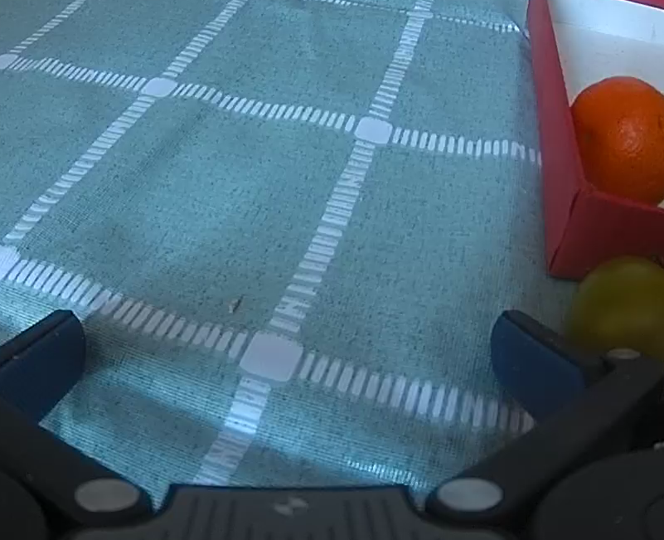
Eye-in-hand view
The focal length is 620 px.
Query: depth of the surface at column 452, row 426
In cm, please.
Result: Roughly 14.3 centimetres
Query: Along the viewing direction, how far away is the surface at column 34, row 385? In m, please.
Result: Roughly 0.111 metres
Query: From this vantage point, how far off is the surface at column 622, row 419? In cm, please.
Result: Roughly 8.3 centimetres
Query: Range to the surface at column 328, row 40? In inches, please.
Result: Roughly 10.5 inches
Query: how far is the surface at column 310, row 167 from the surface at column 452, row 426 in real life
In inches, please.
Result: Roughly 4.0 inches
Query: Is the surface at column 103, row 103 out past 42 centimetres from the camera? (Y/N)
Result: N
